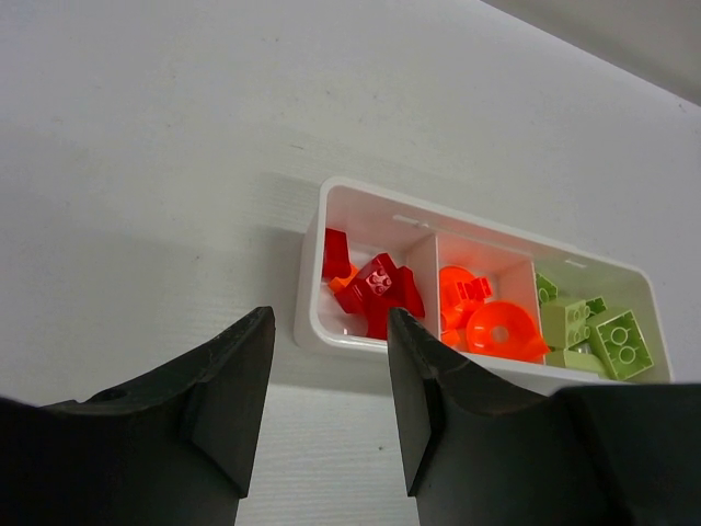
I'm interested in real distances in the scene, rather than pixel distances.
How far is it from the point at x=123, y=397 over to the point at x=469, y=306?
10.6 in or so.
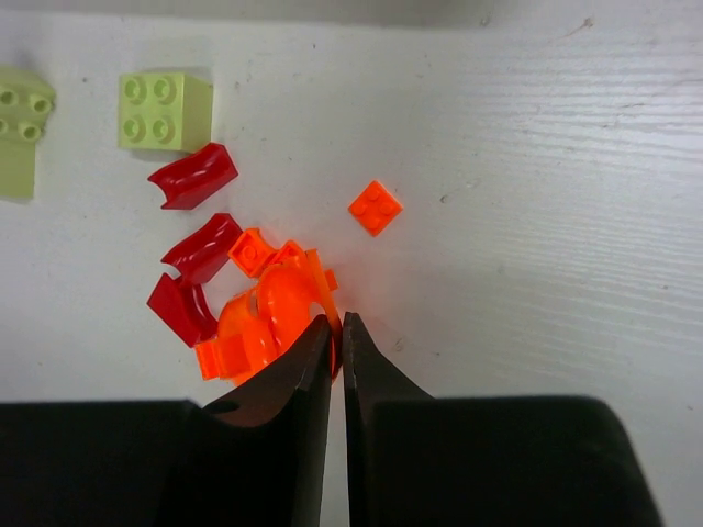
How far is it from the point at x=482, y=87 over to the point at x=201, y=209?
5.2 in or so.
